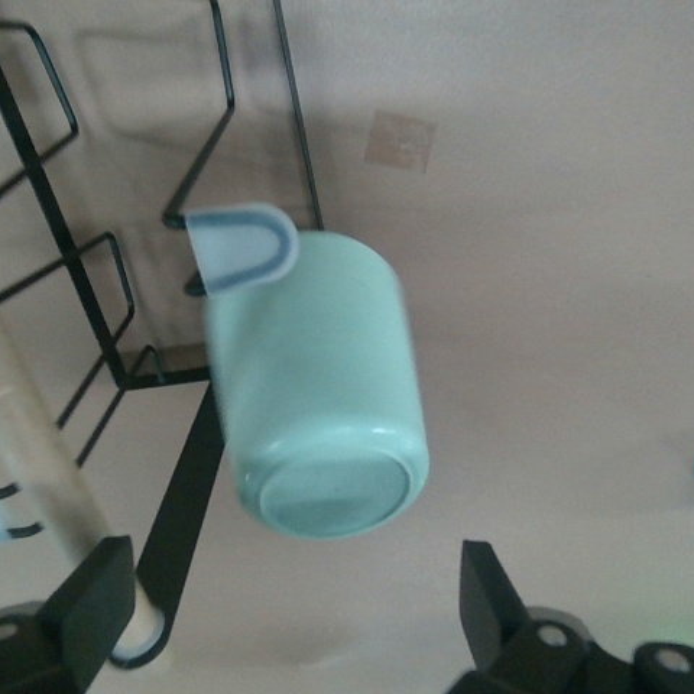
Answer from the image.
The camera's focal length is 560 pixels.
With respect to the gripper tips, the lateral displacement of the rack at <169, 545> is 4.6 cm to the left.
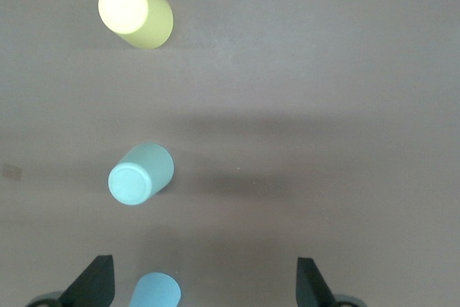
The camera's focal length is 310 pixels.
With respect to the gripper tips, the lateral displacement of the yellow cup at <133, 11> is 9.2 cm to the left.
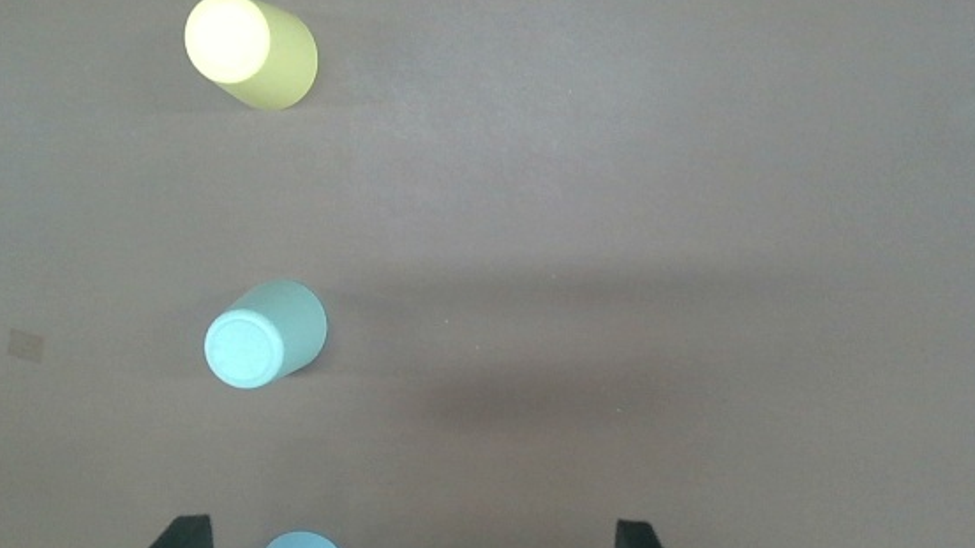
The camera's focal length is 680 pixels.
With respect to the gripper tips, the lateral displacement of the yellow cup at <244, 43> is 12.8 cm to the left.
